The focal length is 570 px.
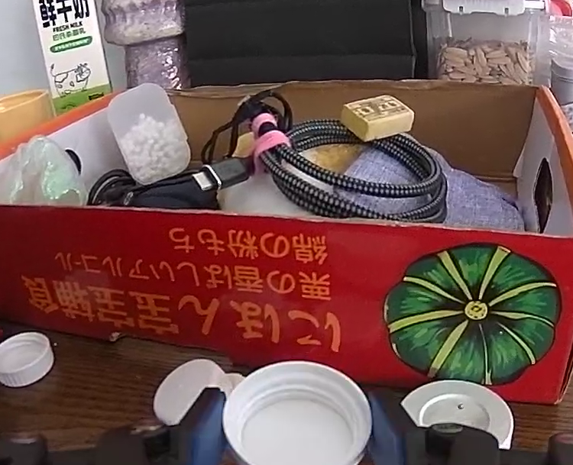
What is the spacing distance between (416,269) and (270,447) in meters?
0.076

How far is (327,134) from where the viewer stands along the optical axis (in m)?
0.279

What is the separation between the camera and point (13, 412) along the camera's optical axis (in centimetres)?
20.8

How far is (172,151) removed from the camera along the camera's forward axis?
0.360m

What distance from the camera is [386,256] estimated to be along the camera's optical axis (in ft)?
0.579

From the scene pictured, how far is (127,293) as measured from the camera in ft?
0.736

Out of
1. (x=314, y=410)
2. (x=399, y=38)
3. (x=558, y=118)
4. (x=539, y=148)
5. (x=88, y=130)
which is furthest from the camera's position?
(x=399, y=38)

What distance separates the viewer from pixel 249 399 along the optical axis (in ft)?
0.450

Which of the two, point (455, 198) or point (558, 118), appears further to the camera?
point (455, 198)

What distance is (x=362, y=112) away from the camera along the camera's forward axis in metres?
0.267

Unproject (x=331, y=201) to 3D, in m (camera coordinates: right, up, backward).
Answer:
(0.018, 0.012, -0.220)

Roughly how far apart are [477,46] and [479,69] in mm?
23

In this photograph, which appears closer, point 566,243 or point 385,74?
point 566,243

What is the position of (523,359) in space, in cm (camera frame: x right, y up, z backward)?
(8.0, -4.2, -17.7)

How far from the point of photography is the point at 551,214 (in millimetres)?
226

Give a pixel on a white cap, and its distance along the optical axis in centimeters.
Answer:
(297, 427), 13.4 centimeters

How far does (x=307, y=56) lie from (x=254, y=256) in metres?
0.421

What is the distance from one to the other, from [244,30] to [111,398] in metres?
0.467
